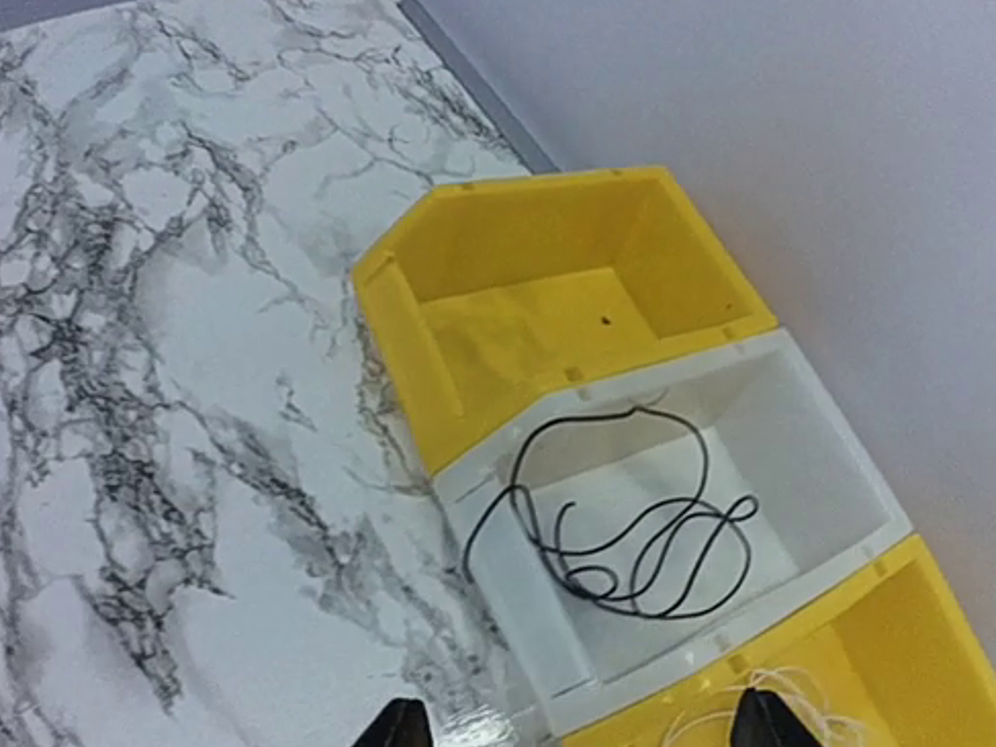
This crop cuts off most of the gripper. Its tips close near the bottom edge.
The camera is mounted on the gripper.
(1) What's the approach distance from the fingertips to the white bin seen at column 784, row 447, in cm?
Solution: 23.7
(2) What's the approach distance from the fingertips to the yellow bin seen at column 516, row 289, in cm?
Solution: 32.5
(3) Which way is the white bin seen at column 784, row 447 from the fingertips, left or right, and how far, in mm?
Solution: 105 right
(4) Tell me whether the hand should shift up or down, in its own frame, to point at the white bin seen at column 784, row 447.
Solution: down
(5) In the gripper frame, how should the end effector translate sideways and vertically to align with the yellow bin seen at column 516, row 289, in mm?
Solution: 35 left, then 45 down
